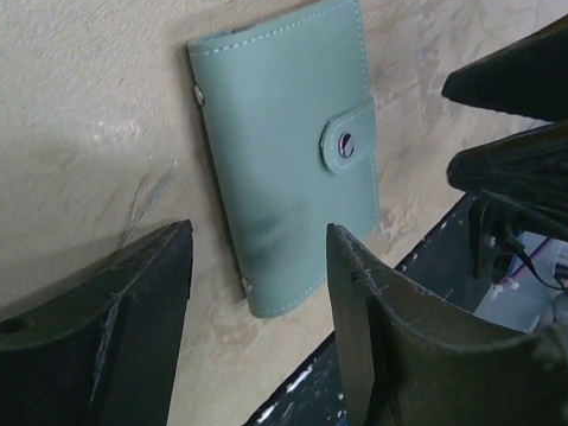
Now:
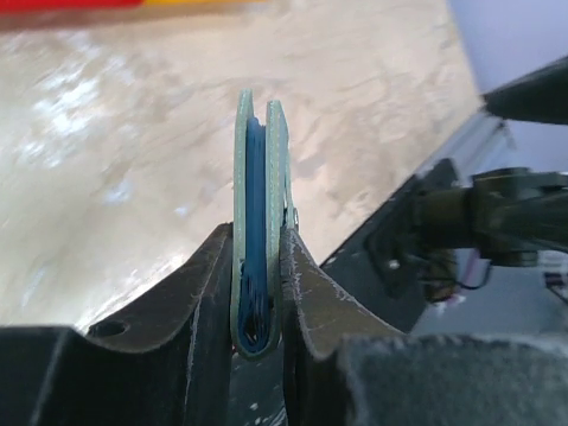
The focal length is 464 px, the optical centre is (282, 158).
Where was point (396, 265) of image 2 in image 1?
[493, 242]
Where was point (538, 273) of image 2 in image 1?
[554, 263]
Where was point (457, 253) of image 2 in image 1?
[525, 235]
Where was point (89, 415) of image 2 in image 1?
on the gripper
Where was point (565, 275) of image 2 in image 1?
out of view
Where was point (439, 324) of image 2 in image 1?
[490, 308]
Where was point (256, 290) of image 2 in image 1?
moved
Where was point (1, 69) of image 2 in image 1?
out of view
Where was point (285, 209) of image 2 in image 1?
moved
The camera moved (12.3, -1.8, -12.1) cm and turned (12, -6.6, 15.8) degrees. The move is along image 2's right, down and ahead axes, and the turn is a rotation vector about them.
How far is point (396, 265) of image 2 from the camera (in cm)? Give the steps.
Match in image 1: (493, 242)
Lens distortion: small
Corrected for the turn = (493, 242) rotated by (-12, 6.6, -15.8) degrees = (605, 278)
Shift in x = 605 - 396 = 209 px
Pixels from centre = 605 - 282 = 323 px
Depth = (focal length × move right - pixels from centre × move ahead) / shift = (464 × 12.3 - 323 × (-12.1)) / 209 = (5707.2 - (-3908.3)) / 209 = 9615.5 / 209 = 46.0 cm
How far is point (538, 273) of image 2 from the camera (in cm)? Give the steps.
Match in image 1: (554, 263)
Lens distortion: small
Corrected for the turn = (554, 263) rotated by (-12, 6.6, -15.8) degrees = (686, 284)
Shift in x = 686 - 538 = 148 px
Pixels from centre = 686 - 282 = 404 px
Depth = (focal length × move right - pixels from centre × move ahead) / shift = (464 × 12.3 - 404 × (-12.1)) / 148 = (5707.2 - (-4888.4)) / 148 = 10595.6 / 148 = 71.6 cm
